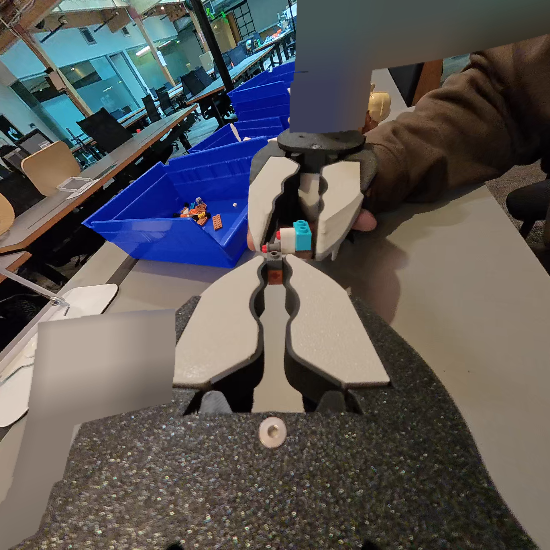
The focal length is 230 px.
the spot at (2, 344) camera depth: 1.467 meters
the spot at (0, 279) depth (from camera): 1.152 meters
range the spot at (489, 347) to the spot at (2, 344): 2.328 meters
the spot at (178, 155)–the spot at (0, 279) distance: 3.917 meters
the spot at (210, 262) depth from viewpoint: 0.352 meters
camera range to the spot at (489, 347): 0.176 meters
